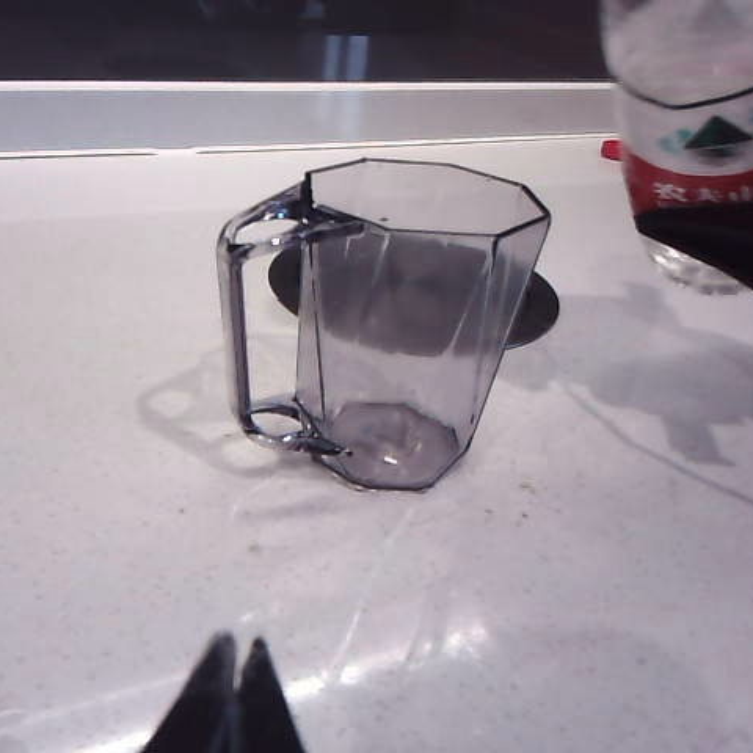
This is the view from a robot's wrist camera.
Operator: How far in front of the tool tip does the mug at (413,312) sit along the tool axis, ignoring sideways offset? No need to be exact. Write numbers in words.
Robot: fourteen centimetres
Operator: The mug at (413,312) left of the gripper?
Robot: no
